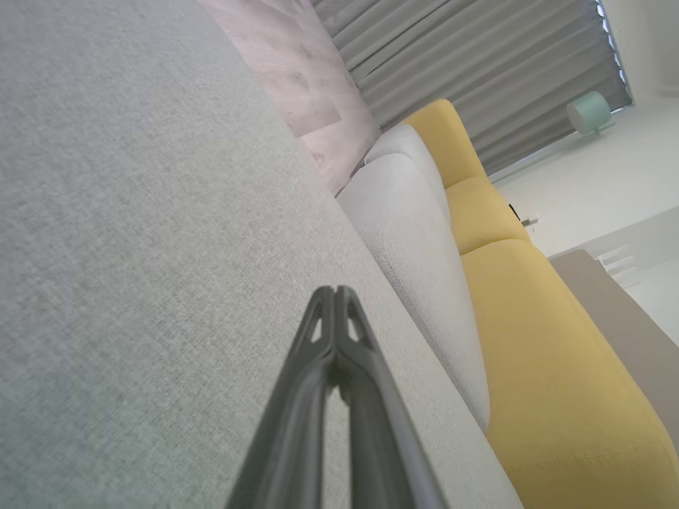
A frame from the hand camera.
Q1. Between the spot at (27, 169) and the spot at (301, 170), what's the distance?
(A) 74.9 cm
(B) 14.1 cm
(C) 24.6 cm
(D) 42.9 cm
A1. C

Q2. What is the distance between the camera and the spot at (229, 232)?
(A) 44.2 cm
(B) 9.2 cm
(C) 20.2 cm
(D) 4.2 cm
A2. C

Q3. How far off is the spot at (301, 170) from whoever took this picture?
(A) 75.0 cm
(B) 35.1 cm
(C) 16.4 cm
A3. B

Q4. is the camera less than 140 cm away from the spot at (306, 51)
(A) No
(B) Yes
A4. A

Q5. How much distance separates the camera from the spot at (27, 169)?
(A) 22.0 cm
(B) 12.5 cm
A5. B

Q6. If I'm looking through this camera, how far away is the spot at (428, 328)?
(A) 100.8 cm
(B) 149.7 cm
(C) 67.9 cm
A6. C

